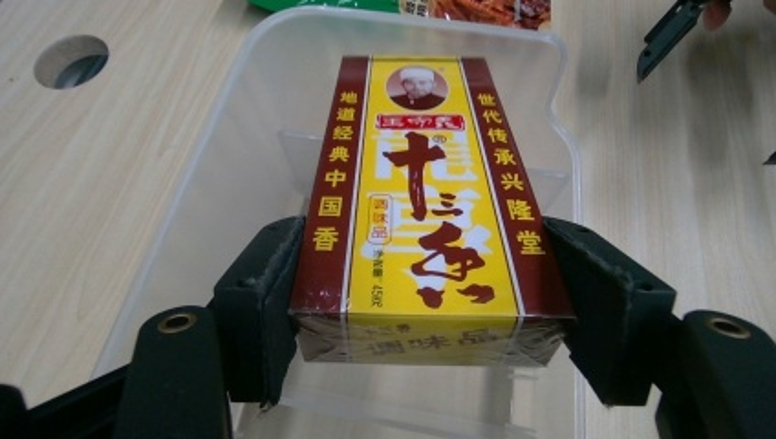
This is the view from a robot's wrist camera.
- How broad is the yellow-and-maroon box?
- It's about 5.3 cm across.
- Let me know the depth of the yellow-and-maroon box.
- Approximately 8.0 cm.
